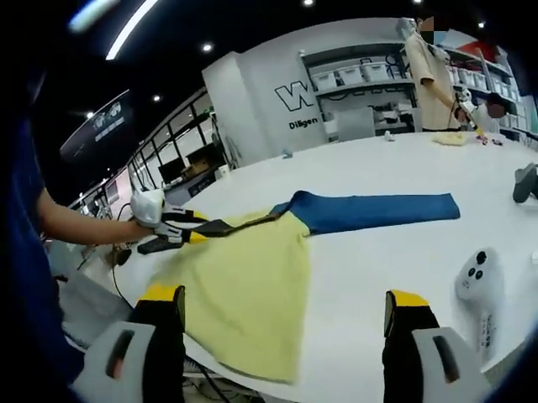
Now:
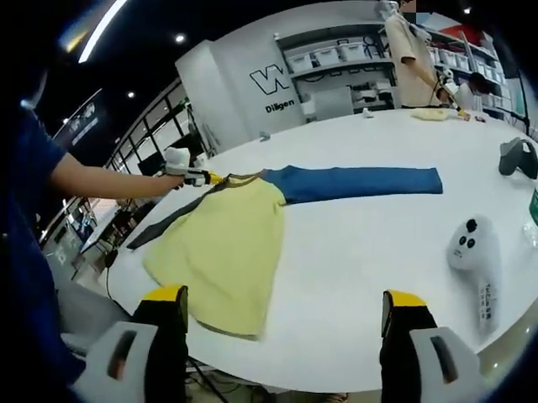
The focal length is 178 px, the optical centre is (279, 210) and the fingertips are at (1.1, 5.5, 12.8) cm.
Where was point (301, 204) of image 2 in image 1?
[325, 235]
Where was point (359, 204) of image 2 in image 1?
[380, 234]
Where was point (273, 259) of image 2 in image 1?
[299, 298]
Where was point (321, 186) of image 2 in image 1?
[342, 214]
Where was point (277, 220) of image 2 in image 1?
[302, 253]
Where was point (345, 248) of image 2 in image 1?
[363, 279]
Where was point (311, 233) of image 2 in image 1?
[332, 264]
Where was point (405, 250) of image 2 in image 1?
[419, 280]
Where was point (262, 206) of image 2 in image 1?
[284, 237]
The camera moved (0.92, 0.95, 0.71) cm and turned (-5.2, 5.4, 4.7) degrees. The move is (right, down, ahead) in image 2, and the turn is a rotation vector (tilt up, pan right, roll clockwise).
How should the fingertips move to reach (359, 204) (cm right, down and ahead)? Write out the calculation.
In image 1: (380, 234)
Lens distortion: too large to triangulate
Estimated depth: about 26.7 cm
Right of the camera: about 12.9 cm
Down from the camera: about -1.1 cm
Offset = (right, down, depth) - fingertips = (12.9, -1.1, 26.7) - (1.1, 5.5, 12.8) = (11.8, -6.6, 13.9) cm
Between the fingers? no
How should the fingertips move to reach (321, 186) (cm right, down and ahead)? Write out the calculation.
In image 1: (342, 214)
Lens distortion: small
Corrected for the turn = (342, 214) rotated by (5.2, -5.4, -4.7) degrees = (323, 194)
Parallax in y = 194 - 186 = 8 px, too small to triangulate
Estimated depth: about 34.1 cm
Right of the camera: about 8.3 cm
Down from the camera: about -4.8 cm
Offset = (right, down, depth) - fingertips = (8.3, -4.8, 34.1) - (1.1, 5.5, 12.8) = (7.2, -10.3, 21.3) cm
Between the fingers? no
